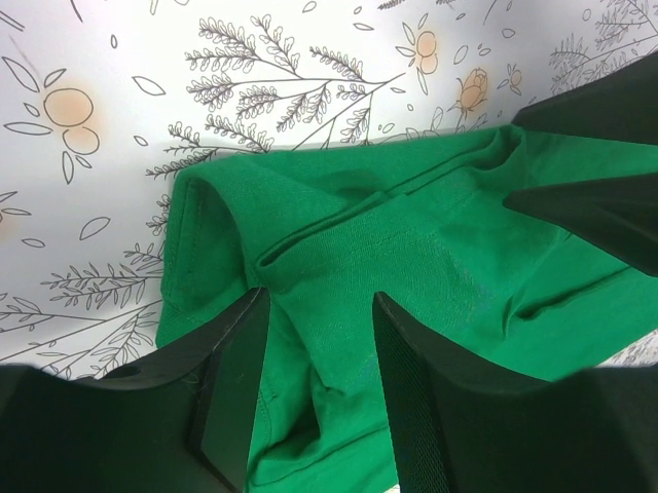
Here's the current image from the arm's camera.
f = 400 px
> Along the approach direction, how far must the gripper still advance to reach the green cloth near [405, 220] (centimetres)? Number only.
3.5
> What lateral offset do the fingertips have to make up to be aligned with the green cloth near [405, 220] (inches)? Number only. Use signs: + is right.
1.4
